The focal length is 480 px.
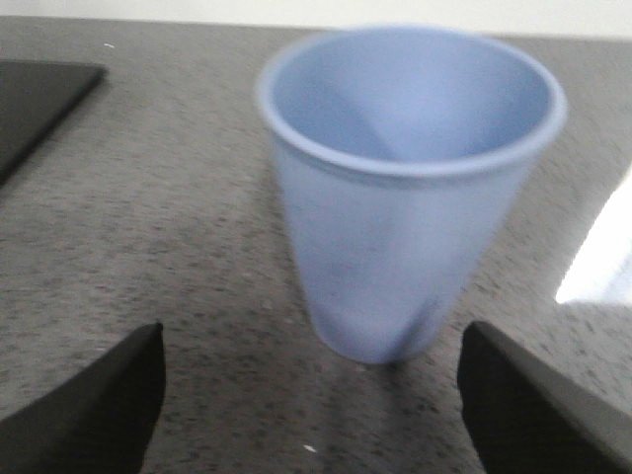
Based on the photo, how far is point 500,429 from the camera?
0.311 feet

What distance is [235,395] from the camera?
18.3 centimetres

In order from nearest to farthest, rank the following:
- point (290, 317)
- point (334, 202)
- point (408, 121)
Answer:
1. point (334, 202)
2. point (408, 121)
3. point (290, 317)

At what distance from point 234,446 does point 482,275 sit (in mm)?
131

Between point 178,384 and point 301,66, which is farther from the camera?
point 178,384

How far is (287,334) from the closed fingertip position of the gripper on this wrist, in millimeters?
87

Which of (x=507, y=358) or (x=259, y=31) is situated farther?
(x=259, y=31)

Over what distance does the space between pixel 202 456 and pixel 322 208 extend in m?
0.101

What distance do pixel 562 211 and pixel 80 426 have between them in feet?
0.813

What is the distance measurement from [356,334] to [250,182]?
13.3cm

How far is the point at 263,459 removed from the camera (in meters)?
0.166

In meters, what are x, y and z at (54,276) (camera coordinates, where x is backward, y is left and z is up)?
(-0.228, 0.124, -0.023)

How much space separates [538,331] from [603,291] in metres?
0.041

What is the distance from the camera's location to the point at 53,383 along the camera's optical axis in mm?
188

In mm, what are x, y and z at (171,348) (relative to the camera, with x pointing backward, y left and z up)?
(-199, 61, -50)

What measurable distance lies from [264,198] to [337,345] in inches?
4.14

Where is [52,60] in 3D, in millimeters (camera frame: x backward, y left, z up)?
(-393, 215, 134)

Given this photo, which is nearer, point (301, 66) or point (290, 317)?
point (301, 66)

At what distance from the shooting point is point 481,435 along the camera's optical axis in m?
0.104

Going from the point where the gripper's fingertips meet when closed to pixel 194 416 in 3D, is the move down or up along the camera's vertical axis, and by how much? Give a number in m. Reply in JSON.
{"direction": "down", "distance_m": 0.037}

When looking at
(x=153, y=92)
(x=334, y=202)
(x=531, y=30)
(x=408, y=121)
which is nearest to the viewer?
(x=334, y=202)

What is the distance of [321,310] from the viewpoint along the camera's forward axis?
0.178m

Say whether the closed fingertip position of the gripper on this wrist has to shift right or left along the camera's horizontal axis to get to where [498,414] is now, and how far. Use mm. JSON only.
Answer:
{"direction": "right", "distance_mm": 34}

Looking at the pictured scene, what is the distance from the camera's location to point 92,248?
24.1 cm

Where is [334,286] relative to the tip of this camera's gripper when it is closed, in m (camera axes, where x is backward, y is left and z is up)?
(-0.039, -0.004, 0.012)

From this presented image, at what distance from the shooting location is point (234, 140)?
12.17 inches

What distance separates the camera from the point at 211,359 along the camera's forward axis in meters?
0.194
